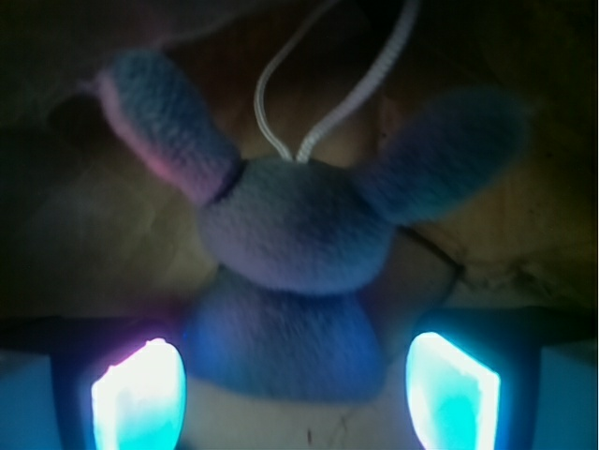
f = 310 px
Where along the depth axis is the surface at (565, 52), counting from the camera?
About 7.9 centimetres

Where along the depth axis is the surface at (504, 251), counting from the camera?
About 9.1 centimetres

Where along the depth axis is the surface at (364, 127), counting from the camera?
About 9.1 centimetres

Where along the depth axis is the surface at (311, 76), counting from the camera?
About 9.2 centimetres

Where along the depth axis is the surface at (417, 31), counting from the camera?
About 8.7 centimetres

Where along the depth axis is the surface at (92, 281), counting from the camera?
About 8.3 centimetres

